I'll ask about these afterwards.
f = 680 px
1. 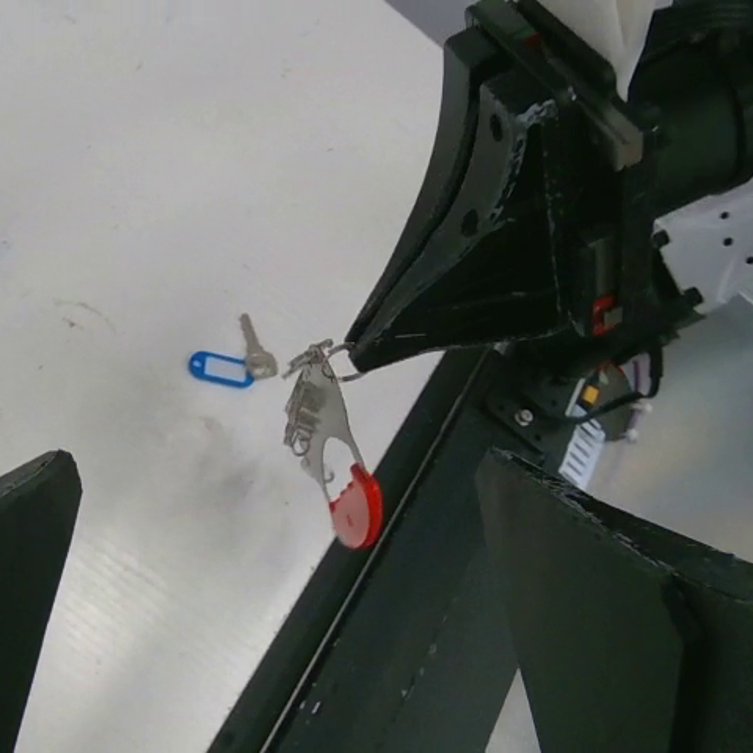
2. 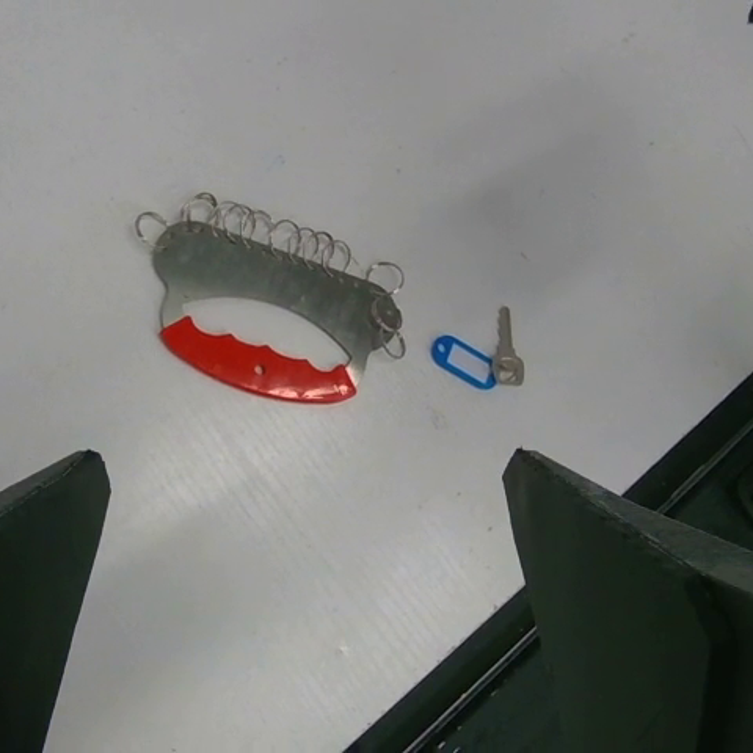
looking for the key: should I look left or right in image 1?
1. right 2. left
2.
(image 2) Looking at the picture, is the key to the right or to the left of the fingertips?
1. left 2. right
2.
